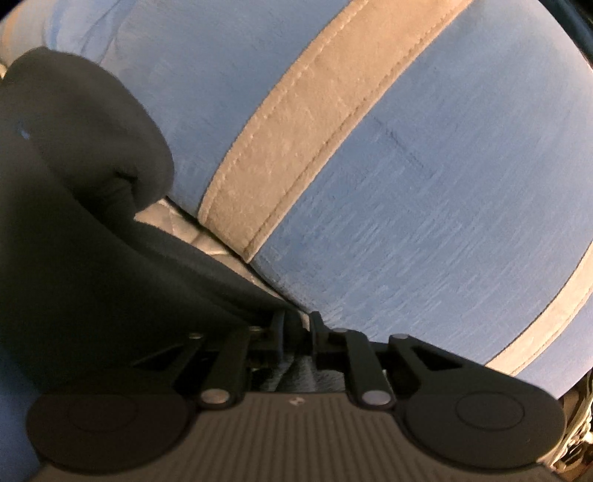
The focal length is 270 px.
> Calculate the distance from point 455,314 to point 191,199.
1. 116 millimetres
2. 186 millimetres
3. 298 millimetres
2
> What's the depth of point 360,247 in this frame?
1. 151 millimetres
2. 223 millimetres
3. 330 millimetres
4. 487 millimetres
1
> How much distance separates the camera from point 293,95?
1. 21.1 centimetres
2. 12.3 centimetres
2
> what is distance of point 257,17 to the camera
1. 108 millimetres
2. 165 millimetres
1
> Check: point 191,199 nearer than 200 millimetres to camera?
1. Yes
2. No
1
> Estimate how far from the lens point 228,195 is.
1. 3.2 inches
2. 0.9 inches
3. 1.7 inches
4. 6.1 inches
4
